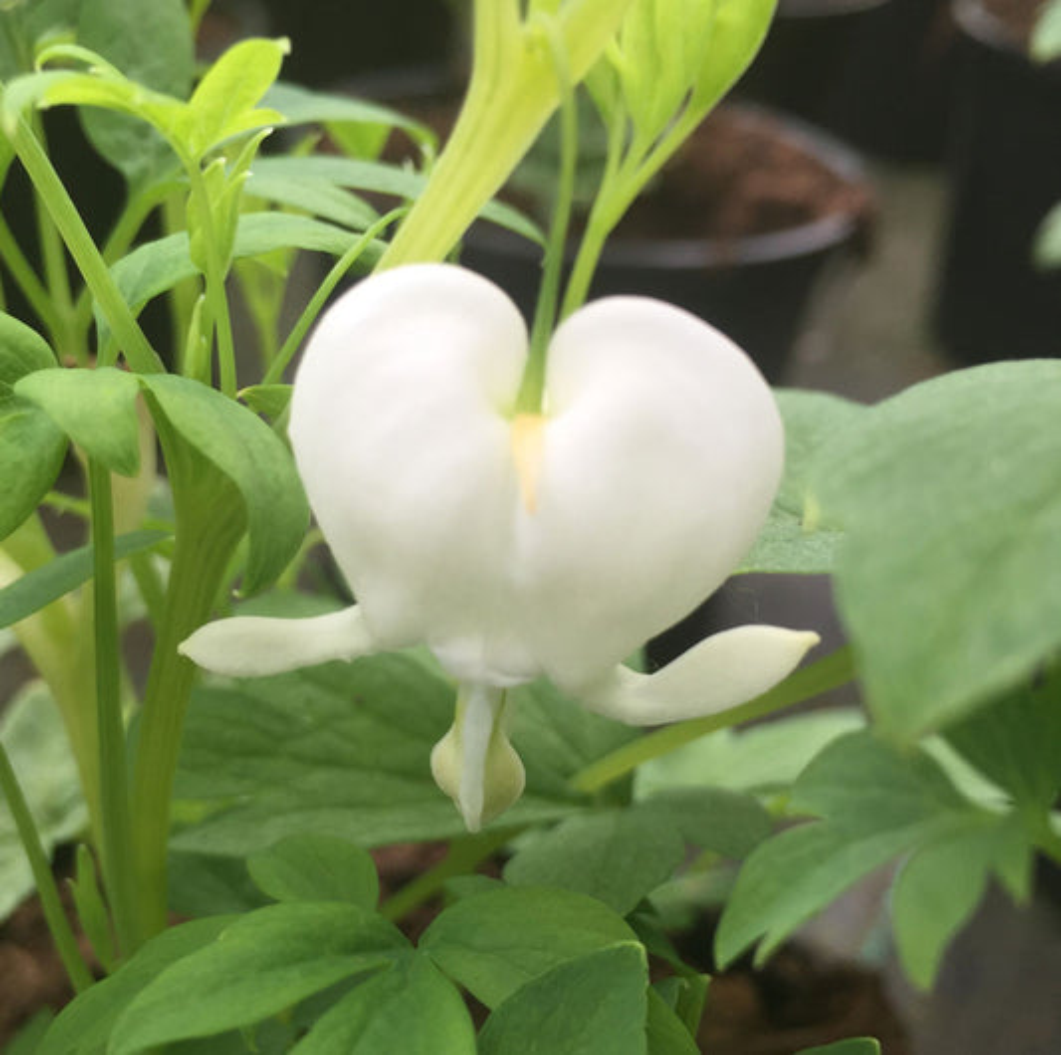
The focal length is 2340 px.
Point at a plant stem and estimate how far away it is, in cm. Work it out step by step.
Position in the image: (112, 717)
Edges: (92, 458), (124, 952)
Size in pixels = √((124 − 92)² + (952 − 458)²) = 495 px
Actual size ≈ 2.9 cm
Distance from the camera = focal length × actual size / size in pixels = 2340 × 2.9 / 495 = 13.7 cm
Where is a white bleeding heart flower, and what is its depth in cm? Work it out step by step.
Position in the image: (524, 510)
Edges: (297, 462), (811, 635)
Size in pixels = √((811 − 297)² + (635 − 462)²) = 542 px
Actual size ≈ 2.5 cm
Distance from the camera = focal length × actual size / size in pixels = 2340 × 2.5 / 542 = 10.8 cm
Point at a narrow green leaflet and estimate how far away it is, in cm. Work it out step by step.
Position in the image: (327, 759)
Edges: (184, 763), (566, 791)
Size in pixels = √((566 − 184)² + (791 − 763)²) = 383 px
Actual size ≈ 2.4 cm
Distance from the camera = focal length × actual size / size in pixels = 2340 × 2.4 / 383 = 14.7 cm
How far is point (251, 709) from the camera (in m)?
0.148
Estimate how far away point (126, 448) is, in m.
0.111
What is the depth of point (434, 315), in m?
0.108
